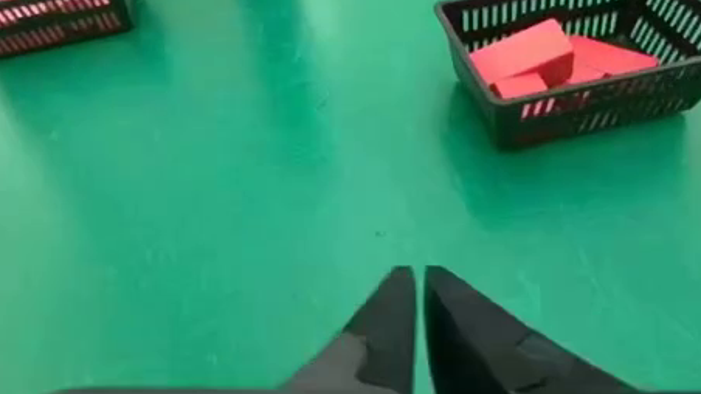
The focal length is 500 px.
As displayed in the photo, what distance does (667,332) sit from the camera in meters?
0.215

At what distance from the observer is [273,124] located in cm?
34.6

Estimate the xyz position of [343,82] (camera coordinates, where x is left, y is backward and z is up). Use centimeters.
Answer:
(0.5, -36.8, 8.3)

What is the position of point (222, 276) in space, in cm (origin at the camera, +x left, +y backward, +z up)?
(6.7, -26.8, -4.2)

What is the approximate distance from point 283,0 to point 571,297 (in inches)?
14.16

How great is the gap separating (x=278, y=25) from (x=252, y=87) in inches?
3.35

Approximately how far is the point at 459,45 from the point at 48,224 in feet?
0.885

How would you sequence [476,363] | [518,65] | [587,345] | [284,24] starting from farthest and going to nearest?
1. [284,24]
2. [518,65]
3. [587,345]
4. [476,363]

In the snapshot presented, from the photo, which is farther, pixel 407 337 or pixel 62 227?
pixel 62 227

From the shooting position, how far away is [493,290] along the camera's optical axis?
24.1cm

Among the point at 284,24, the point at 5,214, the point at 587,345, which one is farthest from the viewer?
the point at 284,24

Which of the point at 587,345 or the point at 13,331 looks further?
the point at 13,331

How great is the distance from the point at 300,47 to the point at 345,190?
0.535 feet

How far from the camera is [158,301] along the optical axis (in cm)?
26.3

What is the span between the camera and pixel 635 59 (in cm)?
30.8

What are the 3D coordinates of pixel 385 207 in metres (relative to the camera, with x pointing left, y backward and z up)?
(-0.020, -0.285, -0.006)

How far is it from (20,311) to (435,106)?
0.270 metres

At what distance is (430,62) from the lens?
371 mm

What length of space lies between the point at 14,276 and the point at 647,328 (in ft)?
1.078

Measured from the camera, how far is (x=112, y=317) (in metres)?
0.261

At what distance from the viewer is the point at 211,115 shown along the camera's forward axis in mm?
362

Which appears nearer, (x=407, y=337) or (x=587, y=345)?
(x=407, y=337)

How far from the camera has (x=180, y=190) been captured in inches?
12.44
